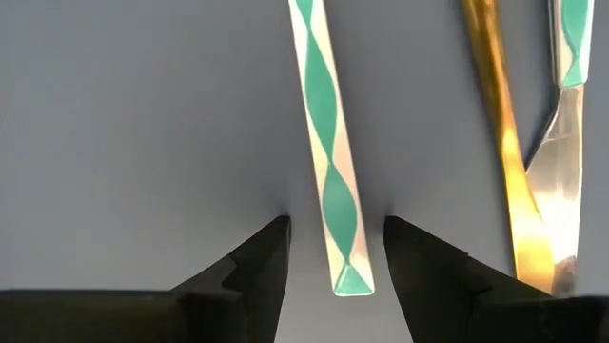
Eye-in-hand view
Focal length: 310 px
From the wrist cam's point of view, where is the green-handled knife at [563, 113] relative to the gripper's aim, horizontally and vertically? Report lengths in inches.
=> right by 2.7 and up by 1.6
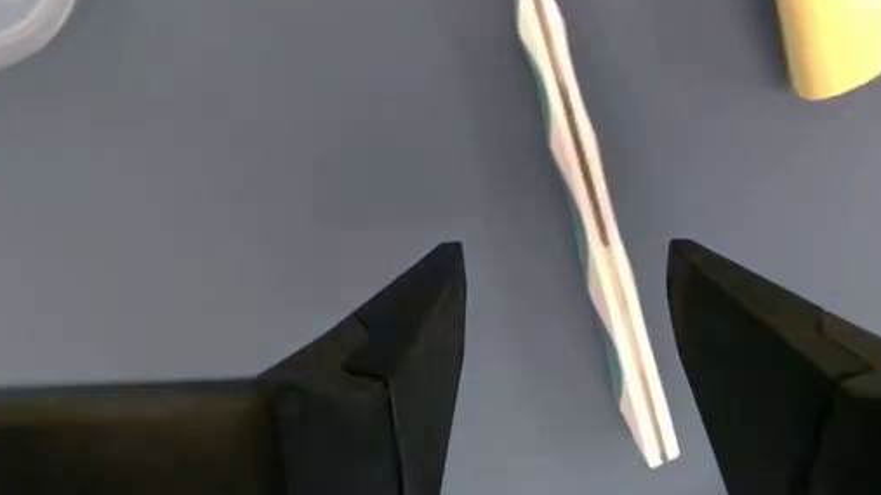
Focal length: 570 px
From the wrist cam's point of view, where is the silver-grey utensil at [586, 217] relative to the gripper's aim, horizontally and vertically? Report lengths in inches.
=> right by 0.3 and up by 0.1
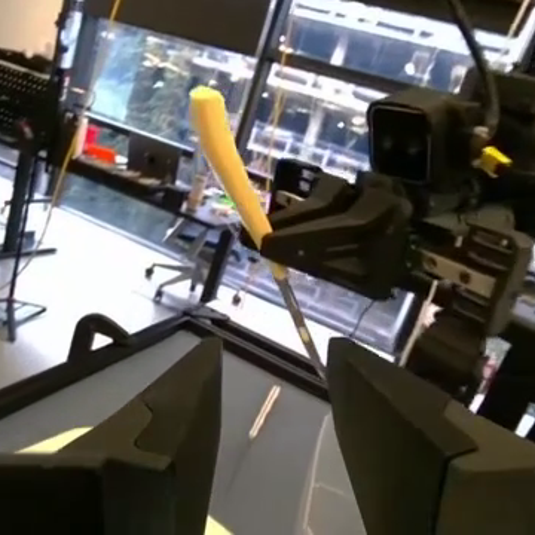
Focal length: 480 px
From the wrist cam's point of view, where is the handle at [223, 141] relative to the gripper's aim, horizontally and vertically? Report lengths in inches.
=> left by 0.5 and up by 1.5
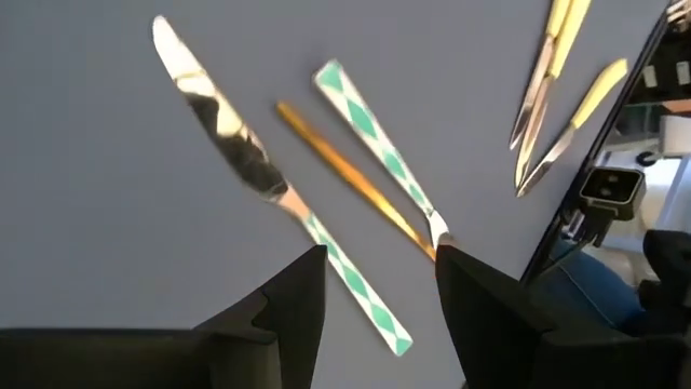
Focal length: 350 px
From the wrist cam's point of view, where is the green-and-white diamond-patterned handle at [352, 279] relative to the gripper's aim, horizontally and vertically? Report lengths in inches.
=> left by 0.3 and down by 2.6
